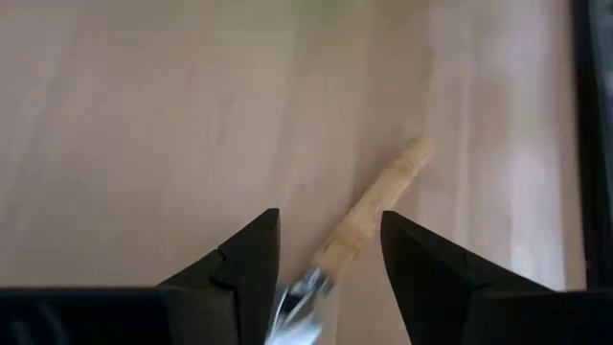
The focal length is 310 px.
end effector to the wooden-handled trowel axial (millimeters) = 13
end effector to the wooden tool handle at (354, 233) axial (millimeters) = 46
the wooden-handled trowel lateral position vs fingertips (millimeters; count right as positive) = -14
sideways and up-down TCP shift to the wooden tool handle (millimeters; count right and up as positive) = 16, -32
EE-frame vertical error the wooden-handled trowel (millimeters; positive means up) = -61
